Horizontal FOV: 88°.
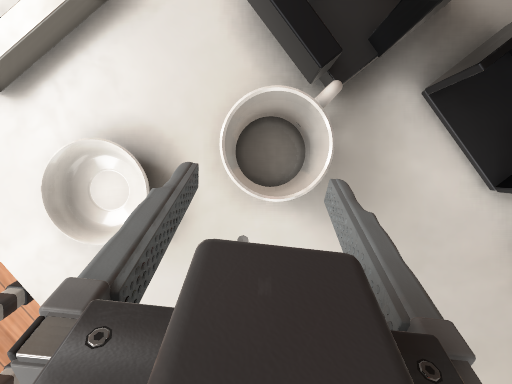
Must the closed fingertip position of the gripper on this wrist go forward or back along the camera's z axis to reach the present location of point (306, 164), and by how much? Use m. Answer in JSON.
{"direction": "forward", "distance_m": 0.111}

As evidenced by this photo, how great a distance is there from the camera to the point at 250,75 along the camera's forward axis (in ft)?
0.970

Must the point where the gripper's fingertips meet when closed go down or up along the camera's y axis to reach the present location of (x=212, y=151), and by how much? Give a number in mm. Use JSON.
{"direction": "up", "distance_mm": 40}

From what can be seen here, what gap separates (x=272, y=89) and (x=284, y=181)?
0.388ft

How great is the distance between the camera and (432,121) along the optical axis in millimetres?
301

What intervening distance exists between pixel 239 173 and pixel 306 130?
0.264 ft

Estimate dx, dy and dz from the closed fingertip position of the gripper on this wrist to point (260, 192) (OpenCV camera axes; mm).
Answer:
(-1, 6, 54)

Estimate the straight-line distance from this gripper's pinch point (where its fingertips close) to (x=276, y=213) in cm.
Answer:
14.5

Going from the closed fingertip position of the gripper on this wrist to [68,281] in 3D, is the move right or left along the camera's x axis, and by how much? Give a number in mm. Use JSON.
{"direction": "left", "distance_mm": 56}

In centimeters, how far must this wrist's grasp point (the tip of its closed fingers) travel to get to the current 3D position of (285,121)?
14.8

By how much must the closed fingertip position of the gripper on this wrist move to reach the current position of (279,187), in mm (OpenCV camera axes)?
(21, 1, 114)

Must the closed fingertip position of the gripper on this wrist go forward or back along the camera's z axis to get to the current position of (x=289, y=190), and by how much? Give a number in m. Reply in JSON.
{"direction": "forward", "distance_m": 0.069}

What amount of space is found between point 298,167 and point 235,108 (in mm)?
119

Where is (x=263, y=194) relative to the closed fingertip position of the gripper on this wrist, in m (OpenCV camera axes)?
(0.002, 0.008, 0.046)

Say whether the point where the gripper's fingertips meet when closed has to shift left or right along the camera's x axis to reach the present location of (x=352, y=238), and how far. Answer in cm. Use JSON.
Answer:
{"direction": "right", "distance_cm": 3.9}

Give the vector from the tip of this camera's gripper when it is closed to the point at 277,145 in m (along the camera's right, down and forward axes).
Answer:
(0.020, -0.046, 0.128)

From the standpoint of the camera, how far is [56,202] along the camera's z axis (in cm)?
28.1

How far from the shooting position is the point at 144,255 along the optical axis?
92 mm

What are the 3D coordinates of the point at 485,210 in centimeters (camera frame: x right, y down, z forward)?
(26.7, 2.2, 31.0)

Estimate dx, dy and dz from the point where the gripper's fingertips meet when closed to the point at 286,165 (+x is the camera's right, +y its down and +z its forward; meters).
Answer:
(0.030, -0.024, 0.130)
